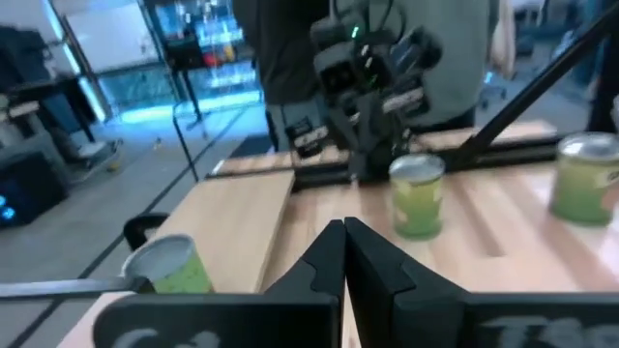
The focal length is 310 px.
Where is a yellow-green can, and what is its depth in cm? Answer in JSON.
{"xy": [417, 196], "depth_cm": 39.7}
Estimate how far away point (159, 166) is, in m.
3.089
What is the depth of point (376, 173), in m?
0.580
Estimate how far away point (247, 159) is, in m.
0.784
